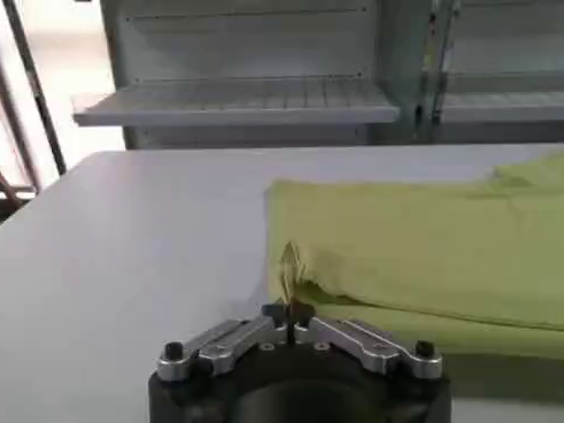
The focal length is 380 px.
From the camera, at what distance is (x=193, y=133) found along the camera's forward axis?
55.40 inches

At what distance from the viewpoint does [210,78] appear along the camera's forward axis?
1.339 metres

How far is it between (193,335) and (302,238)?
13.8 centimetres

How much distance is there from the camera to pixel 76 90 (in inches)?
59.99

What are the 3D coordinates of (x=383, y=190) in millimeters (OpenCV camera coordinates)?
(116, -24, 444)

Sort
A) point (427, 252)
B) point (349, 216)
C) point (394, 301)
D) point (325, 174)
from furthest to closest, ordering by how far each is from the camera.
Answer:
1. point (325, 174)
2. point (349, 216)
3. point (427, 252)
4. point (394, 301)

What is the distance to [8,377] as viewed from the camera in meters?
0.234

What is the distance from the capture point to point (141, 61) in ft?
4.310

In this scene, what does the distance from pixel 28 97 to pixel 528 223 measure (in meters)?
1.975

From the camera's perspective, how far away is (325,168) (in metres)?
0.515

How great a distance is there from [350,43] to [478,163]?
0.911m

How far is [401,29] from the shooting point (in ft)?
3.320

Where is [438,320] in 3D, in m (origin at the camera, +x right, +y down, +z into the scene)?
(0.100, 0.070, 0.247)

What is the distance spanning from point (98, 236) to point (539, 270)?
0.395 metres

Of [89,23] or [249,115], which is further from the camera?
[89,23]

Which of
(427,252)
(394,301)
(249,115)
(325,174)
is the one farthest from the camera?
(249,115)

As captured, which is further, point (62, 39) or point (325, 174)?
point (62, 39)

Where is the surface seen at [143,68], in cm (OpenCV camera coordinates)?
(-49.5, -50.7, 132.4)

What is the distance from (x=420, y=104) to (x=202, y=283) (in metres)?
0.764

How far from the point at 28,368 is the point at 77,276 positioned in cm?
9.6

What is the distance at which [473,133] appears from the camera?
138.6 cm

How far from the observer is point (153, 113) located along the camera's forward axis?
1034mm

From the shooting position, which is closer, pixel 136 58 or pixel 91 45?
pixel 136 58
